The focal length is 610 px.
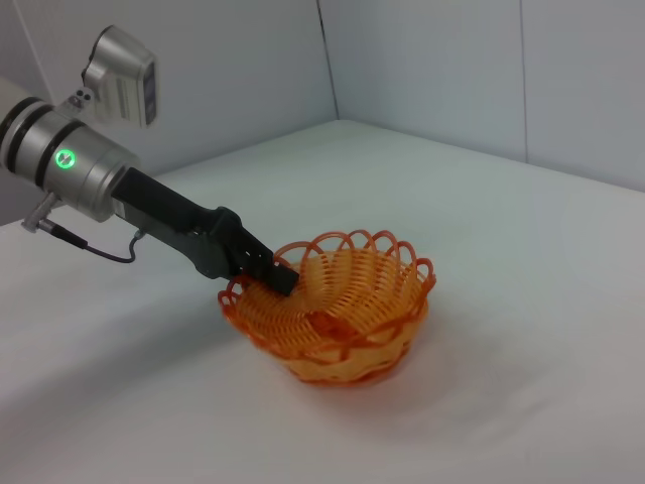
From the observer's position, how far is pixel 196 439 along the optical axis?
0.35 meters

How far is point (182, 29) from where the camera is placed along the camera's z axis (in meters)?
0.83

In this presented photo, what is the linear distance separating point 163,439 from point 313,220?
0.30m

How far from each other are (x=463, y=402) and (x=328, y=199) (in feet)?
1.19

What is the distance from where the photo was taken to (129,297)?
53.7 centimetres

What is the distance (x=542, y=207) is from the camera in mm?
547

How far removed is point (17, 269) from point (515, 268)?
0.50 meters

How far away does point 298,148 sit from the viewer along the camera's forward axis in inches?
34.30

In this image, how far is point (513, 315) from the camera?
1.331ft

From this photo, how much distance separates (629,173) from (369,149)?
339 mm

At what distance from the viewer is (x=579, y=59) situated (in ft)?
1.81

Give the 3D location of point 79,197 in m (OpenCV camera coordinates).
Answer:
(-0.157, -0.029, 0.385)

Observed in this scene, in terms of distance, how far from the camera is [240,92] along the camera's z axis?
0.90 meters

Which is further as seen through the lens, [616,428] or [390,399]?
[390,399]

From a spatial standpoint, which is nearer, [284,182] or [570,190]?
[570,190]

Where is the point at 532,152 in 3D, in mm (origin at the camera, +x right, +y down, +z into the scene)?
(214, -95, 646)

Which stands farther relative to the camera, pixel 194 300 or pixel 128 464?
pixel 194 300

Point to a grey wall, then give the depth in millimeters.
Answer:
(422,70), 757 millimeters

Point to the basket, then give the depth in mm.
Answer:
(337, 313), 423 mm
